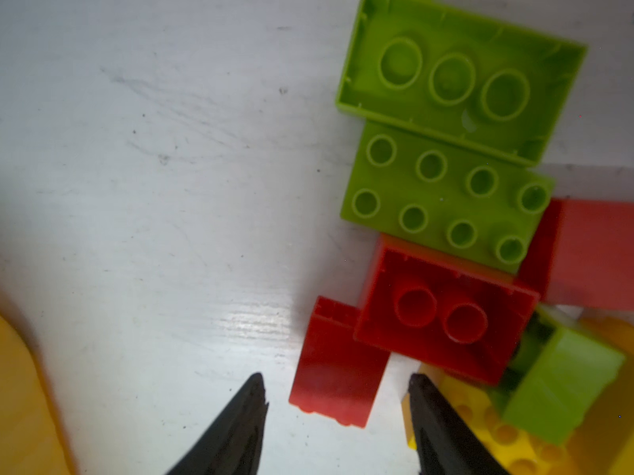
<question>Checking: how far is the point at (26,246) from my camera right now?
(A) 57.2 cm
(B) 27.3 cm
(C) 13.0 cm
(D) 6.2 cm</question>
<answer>C</answer>
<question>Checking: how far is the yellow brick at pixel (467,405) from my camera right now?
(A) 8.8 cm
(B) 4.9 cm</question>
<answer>A</answer>
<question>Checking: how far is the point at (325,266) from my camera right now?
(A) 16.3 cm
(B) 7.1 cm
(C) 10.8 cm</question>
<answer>C</answer>
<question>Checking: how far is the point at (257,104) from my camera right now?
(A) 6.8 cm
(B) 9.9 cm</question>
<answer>B</answer>
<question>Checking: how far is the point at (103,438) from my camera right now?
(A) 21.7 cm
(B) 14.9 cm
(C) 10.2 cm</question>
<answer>B</answer>
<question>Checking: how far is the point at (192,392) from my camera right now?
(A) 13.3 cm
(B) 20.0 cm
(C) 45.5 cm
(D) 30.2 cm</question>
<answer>A</answer>
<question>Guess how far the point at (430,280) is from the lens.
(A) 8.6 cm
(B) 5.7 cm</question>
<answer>A</answer>
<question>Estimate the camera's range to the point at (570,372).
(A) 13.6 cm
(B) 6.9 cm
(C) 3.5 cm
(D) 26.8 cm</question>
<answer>B</answer>
